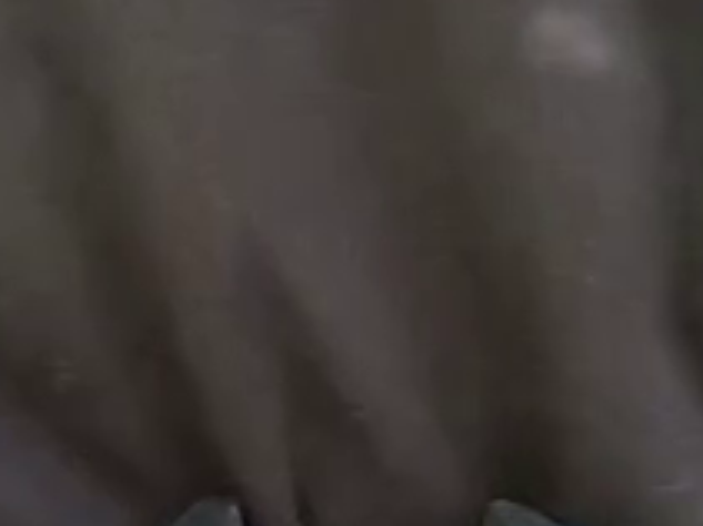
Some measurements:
| camera depth of point (234,34) (mm) | 105 |
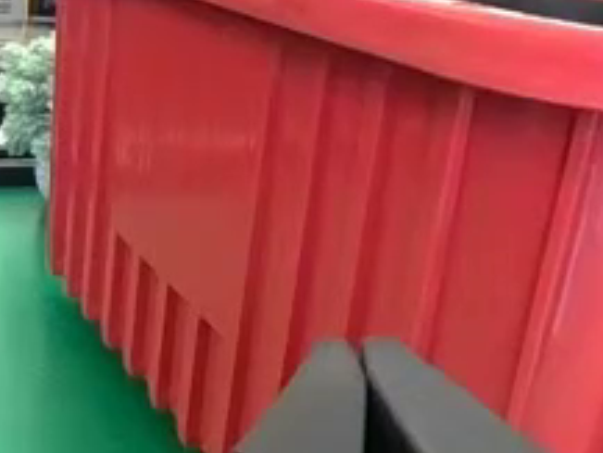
| camera depth of point (571,243) (mm) | 204 |
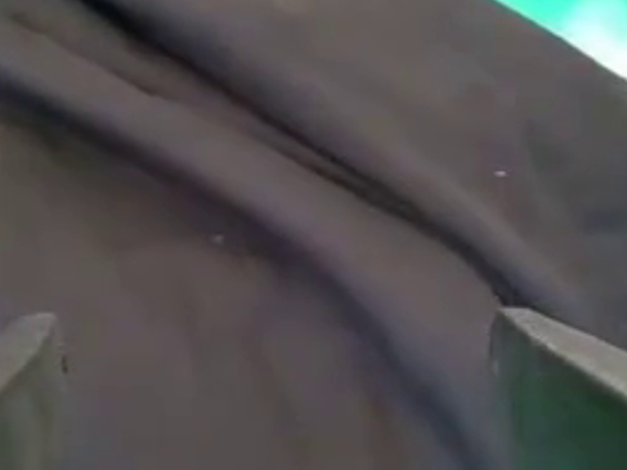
| camera depth of point (294,254) (mm) | 210 |
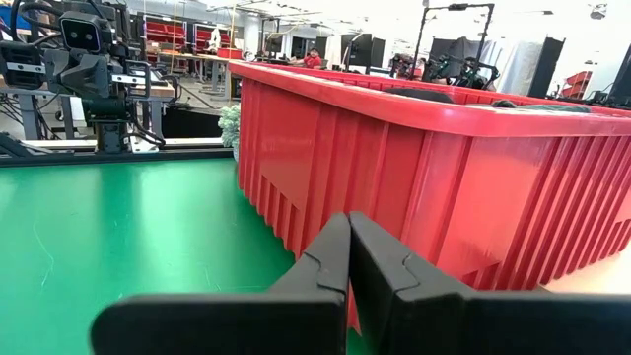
| camera depth of point (487,189) (mm) | 231 |
